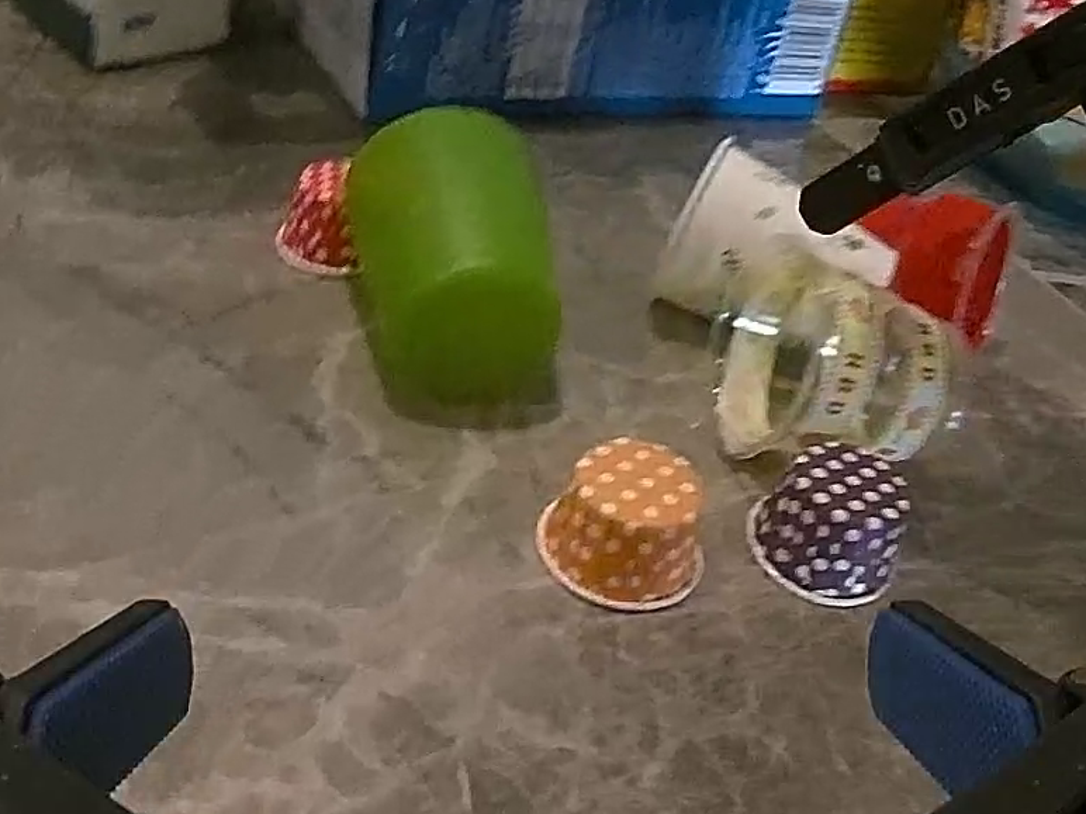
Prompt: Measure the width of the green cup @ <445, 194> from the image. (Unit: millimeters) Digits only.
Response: 62

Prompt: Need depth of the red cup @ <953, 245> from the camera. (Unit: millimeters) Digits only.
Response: 378

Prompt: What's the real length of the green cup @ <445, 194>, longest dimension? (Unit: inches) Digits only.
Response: 4.0

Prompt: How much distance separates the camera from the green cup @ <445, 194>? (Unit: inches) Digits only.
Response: 13.1

